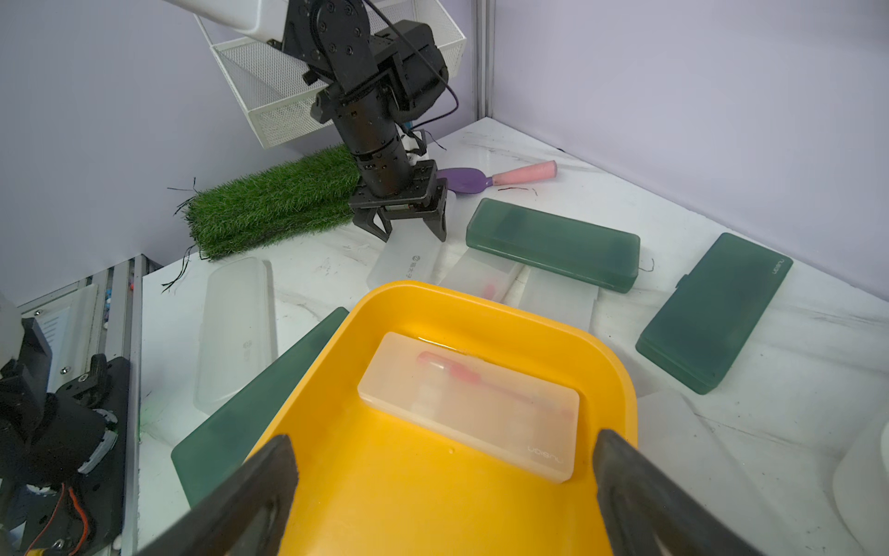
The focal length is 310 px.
The frosted pencil case lies at roughly twenty-eight centimetres from the camera.
The distance between the lens and the yellow storage box is thirty centimetres.
The object referred to as the frosted pencil case is roughly nineteen centimetres long.
